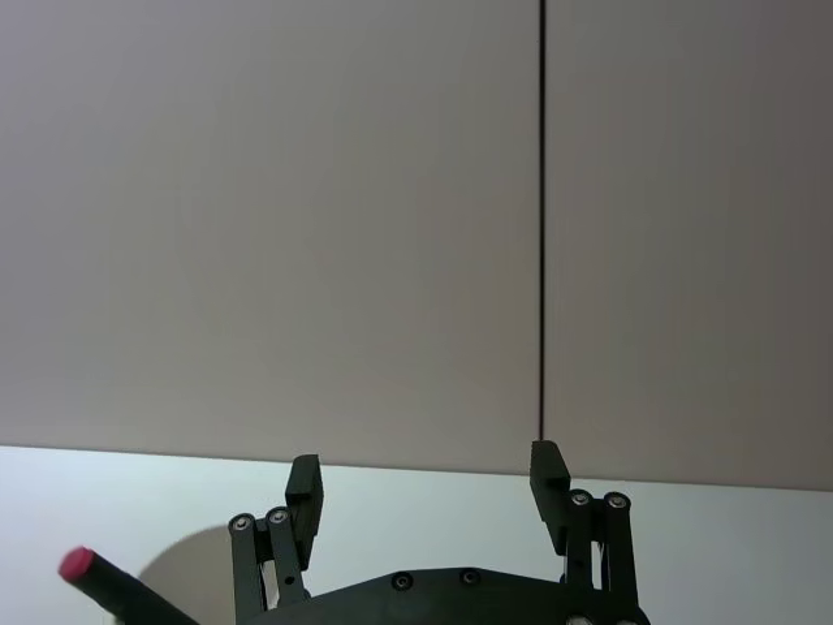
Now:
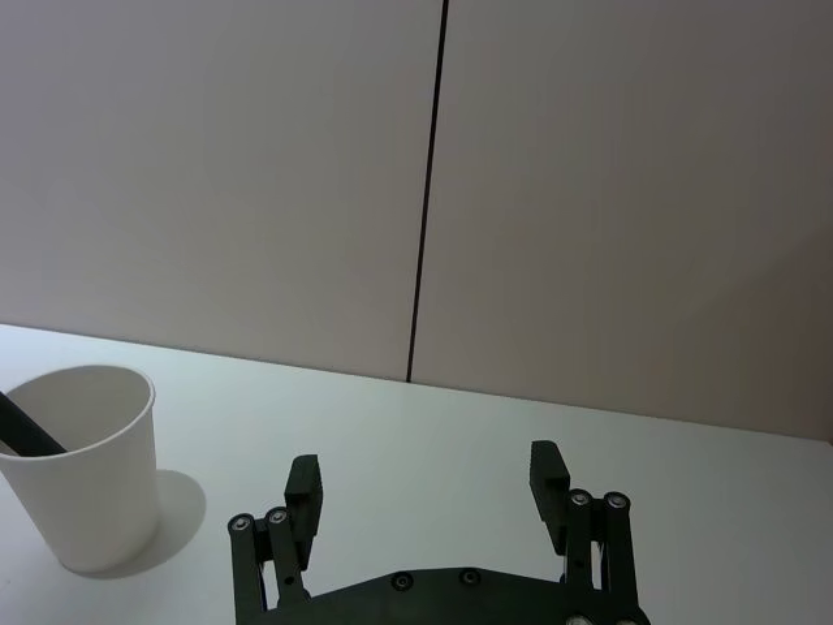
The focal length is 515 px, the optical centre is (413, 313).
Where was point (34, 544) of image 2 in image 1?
out of view
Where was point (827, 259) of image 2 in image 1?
out of view
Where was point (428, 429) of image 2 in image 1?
hidden
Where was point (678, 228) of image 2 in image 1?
out of view
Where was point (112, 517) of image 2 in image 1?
out of view
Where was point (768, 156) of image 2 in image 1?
out of view
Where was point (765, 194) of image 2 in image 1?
out of view
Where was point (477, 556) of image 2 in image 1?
out of view
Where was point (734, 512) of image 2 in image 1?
out of view
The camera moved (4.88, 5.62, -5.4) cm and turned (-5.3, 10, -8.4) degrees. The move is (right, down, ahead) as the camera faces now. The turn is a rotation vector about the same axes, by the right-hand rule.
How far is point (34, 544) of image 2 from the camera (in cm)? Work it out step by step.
In image 1: out of view, so can't triangulate
Depth by eye ≈ 34.6 cm
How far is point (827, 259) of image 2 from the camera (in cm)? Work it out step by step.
In image 1: out of view, so can't triangulate
Depth by eye ≈ 41.0 cm
